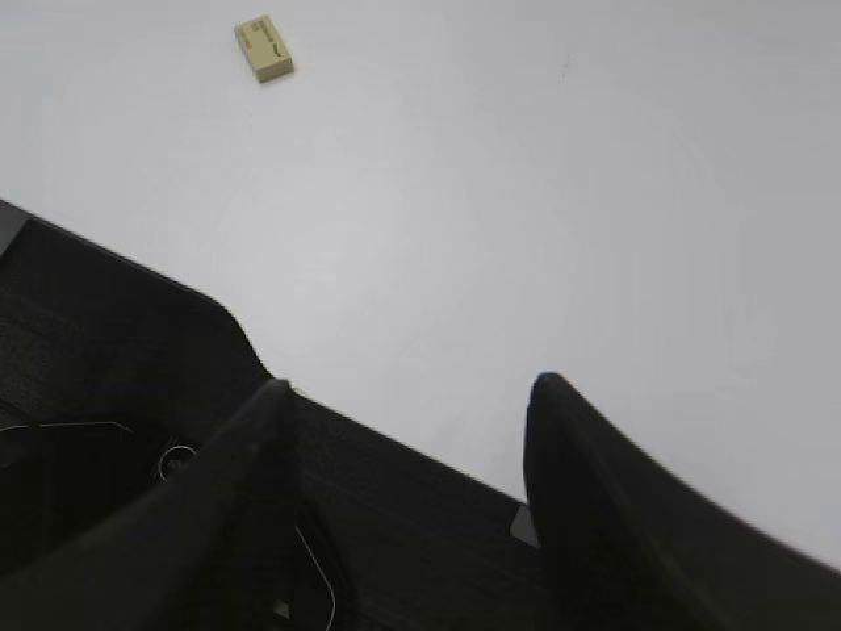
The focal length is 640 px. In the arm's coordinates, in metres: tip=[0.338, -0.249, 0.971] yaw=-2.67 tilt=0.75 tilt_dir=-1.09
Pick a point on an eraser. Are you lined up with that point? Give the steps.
Eraser: pixel (267, 53)
Going straight down, the gripper lands at: (412, 496)
Error right in the picture ≈ -0.077 m
Error up in the picture ≈ 0.221 m
Picture right, in the arm's axes = (cos(yaw), sin(yaw)) = (cos(-2.67), sin(-2.67)) = (-0.891, -0.454)
Picture up, in the arm's axes = (-sin(yaw), cos(yaw)) = (0.454, -0.891)
Move = error right * picture right + error up * picture up = -0.077 * (-0.891, -0.454) + 0.221 * (0.454, -0.891) = (0.169, -0.162) m
Goal = tip + move = (0.338, -0.249) + (0.169, -0.162) = (0.507, -0.411) m
Distance to move = sqrt(0.169^2 + (-0.162)^2) = 0.234 m
Lined up (within 0.02 m)? 0.234 >= 0.02, so no
